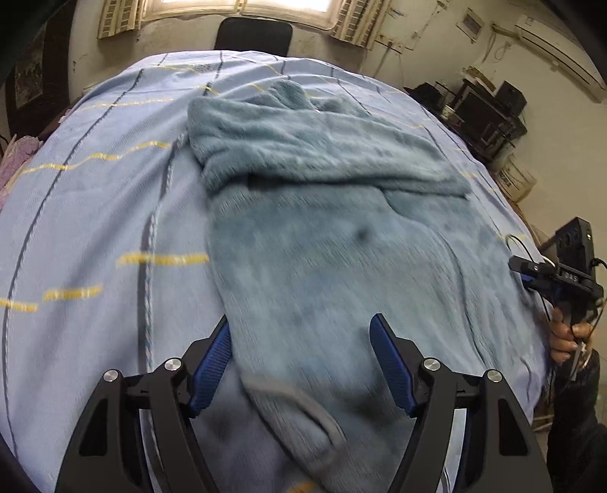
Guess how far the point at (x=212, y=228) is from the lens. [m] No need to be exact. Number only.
0.13
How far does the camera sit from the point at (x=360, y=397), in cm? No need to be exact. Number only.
10
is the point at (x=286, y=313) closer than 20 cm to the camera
yes
